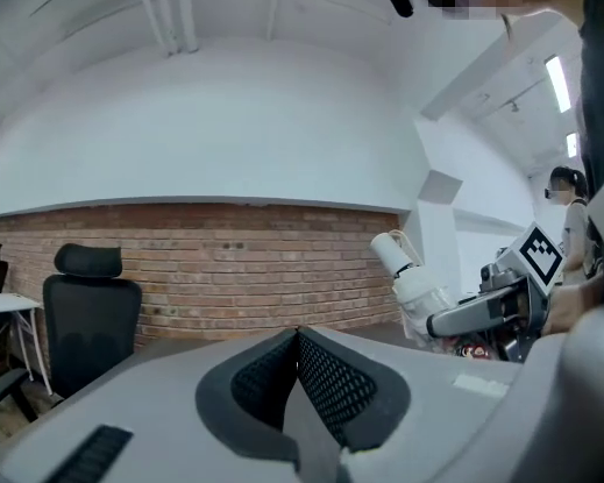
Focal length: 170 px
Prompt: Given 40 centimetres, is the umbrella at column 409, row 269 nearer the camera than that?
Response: Yes

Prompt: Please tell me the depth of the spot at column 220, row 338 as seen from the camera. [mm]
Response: 837 millimetres

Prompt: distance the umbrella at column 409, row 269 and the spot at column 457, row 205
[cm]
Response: 161.5 centimetres

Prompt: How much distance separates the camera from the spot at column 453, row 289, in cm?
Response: 102.3 centimetres

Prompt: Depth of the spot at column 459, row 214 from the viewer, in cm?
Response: 128.7 centimetres

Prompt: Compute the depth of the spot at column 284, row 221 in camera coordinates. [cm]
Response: 102.0 centimetres

